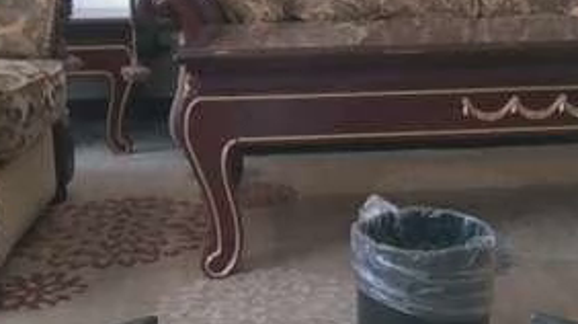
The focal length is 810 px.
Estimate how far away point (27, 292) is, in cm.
174.2
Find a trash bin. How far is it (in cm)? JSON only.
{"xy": [421, 259], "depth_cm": 119.5}
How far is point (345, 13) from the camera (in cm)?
317.5
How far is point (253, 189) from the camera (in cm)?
247.4
